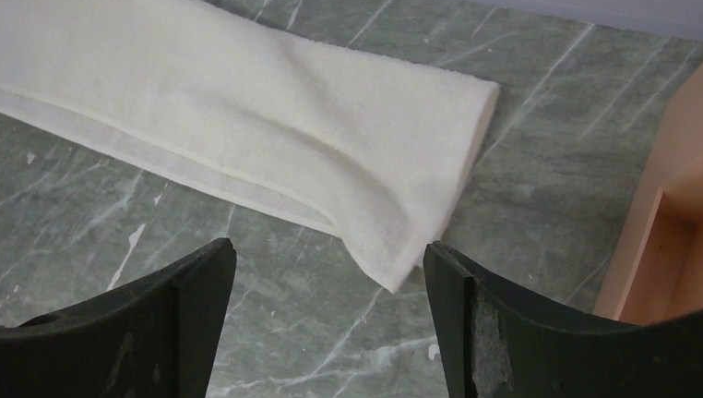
Which one is closer to the lens, the spot at pixel [537, 24] or the spot at pixel [672, 171], in this image?
The spot at pixel [672, 171]

The spot at pixel [478, 206] vs the spot at pixel [442, 280]: is the first one nearer the camera?
No

How far does the camera sit from the spot at pixel [432, 221]?
Around 27.2 centimetres

